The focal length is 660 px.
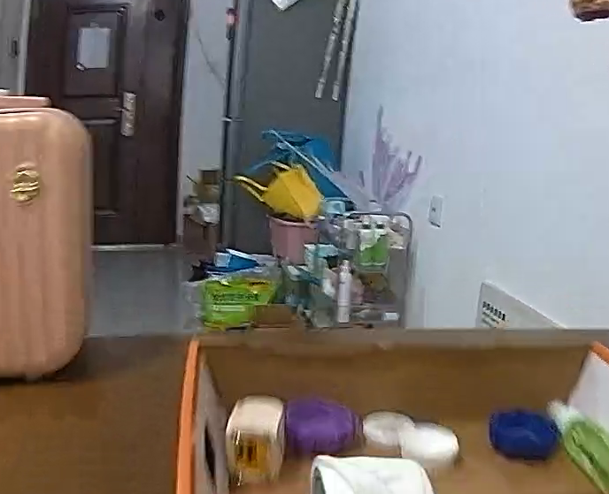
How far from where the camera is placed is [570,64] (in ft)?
4.494

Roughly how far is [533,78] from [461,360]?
1.232 m

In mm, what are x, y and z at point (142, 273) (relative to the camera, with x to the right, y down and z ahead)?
(-1018, 142, 4095)

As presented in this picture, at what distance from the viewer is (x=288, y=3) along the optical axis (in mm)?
3034

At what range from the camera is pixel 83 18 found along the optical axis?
4.450 m

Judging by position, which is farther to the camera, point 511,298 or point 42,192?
point 511,298

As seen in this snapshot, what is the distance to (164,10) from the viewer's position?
14.969 feet

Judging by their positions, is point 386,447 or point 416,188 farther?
point 416,188

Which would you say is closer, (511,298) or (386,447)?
(386,447)

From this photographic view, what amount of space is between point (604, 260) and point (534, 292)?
0.274 m

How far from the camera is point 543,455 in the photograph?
44.5cm

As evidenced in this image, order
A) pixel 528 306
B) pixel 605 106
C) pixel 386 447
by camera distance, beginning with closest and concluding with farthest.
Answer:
pixel 386 447, pixel 605 106, pixel 528 306

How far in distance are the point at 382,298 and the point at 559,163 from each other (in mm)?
1015

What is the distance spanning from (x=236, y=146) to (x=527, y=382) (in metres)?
2.748

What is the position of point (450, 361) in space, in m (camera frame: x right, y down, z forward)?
(0.113, 0.088, 0.498)

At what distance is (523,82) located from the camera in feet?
5.176

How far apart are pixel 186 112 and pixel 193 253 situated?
108.2cm

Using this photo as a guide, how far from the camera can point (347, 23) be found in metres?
3.095

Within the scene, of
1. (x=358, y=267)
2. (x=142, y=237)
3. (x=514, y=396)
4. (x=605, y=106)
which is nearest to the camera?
(x=514, y=396)

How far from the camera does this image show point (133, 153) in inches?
185.76

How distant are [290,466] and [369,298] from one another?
188.4 centimetres

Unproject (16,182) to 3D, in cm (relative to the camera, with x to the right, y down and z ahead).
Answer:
(-23.9, -6.2, 51.3)

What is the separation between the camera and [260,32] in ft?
9.998
